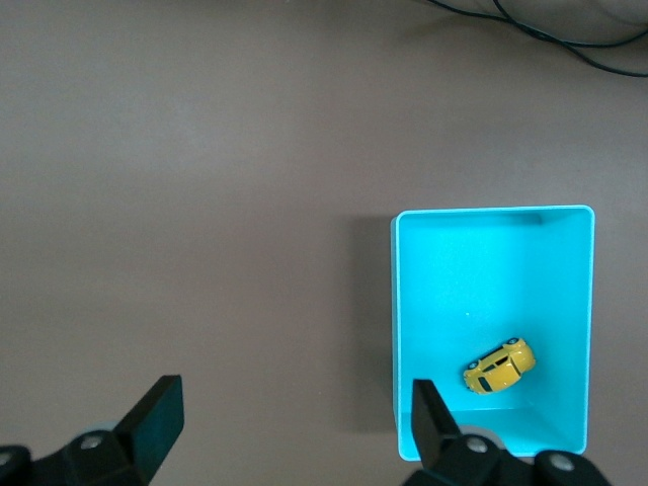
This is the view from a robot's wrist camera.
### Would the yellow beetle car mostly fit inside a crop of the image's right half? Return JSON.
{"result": "yes"}

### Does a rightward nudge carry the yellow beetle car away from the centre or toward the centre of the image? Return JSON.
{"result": "away from the centre"}

